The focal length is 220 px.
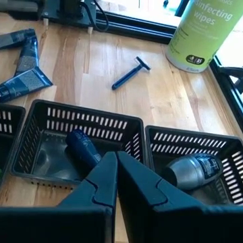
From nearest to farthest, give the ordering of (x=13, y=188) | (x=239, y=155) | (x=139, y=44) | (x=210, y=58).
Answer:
1. (x=13, y=188)
2. (x=239, y=155)
3. (x=210, y=58)
4. (x=139, y=44)

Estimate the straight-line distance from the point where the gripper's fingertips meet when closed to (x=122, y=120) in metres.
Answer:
0.206

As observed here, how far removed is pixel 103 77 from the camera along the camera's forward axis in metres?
0.433

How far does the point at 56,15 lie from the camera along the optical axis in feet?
1.608

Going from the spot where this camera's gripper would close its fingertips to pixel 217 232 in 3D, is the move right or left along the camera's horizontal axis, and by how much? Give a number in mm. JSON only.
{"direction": "right", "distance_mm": 17}

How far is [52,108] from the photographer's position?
293 millimetres

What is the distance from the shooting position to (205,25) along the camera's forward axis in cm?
44.4

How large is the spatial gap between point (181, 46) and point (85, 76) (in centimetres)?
22.7

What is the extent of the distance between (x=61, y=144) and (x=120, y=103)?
141mm

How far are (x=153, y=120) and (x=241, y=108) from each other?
19.8 cm

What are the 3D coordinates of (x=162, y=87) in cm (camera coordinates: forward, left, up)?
(46.5, -8.3, 7.0)

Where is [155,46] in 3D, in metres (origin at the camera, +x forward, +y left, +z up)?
(0.562, -0.082, 0.189)

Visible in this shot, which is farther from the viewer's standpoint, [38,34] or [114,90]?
[38,34]

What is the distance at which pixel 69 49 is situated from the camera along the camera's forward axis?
1.518 feet

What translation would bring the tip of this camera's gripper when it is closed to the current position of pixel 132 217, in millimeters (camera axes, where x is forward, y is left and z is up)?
(-33, -5, -15)

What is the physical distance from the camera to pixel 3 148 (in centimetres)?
28.3

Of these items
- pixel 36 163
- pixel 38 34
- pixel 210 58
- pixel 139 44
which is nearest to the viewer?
pixel 36 163

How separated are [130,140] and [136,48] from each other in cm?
29.0

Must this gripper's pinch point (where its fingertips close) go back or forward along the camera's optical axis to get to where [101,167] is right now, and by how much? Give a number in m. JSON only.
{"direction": "back", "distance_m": 0.025}

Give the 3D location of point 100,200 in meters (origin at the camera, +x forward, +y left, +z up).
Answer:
(0.060, 0.006, -0.022)

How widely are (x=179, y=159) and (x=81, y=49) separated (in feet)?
1.022

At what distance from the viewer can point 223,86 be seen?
0.518 m

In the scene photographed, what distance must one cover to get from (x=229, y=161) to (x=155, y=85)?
197 millimetres

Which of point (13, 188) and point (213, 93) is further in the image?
point (213, 93)

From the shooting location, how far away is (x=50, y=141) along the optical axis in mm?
310

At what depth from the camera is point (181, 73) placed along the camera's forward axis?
1.689 ft

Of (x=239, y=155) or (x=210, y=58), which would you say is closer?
(x=239, y=155)
